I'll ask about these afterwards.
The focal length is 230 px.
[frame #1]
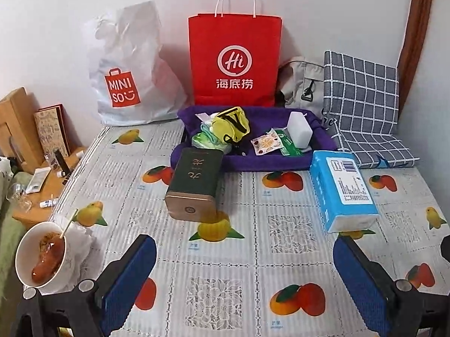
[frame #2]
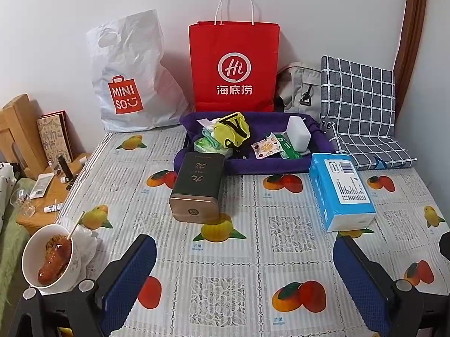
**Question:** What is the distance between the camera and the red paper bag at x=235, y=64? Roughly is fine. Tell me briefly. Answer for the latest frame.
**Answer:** I'd say 55 centimetres.

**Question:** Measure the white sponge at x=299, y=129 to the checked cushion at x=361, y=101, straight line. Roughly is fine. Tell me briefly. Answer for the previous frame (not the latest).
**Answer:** 23 centimetres

